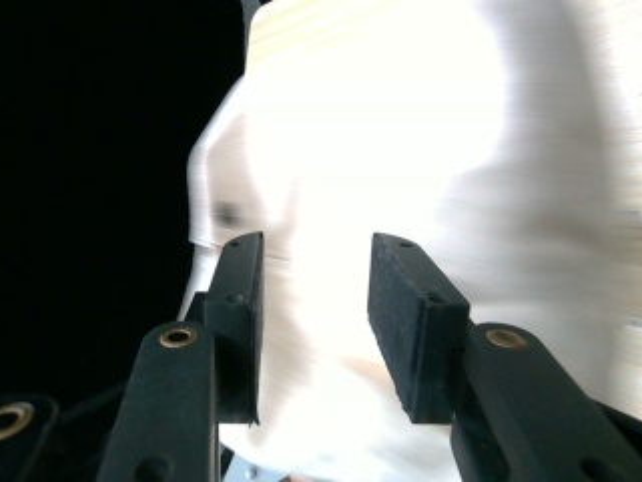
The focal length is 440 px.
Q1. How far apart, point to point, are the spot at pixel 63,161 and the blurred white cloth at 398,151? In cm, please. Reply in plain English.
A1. Taking depth into account, the spot at pixel 63,161 and the blurred white cloth at 398,151 are 76.6 cm apart.

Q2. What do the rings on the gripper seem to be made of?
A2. They seem to be made of brass-coloured metal.

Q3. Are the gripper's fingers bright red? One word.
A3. Black.

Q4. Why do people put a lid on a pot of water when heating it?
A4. A lid traps heat and steam, so the water boils sooner.

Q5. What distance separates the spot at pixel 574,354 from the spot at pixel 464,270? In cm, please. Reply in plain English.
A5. The spot at pixel 574,354 and the spot at pixel 464,270 sit about 10.1 cm from each other.

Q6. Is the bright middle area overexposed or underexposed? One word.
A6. Overexposed.

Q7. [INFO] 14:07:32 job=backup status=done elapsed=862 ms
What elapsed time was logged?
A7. The logged elapsed time was 862 ms.

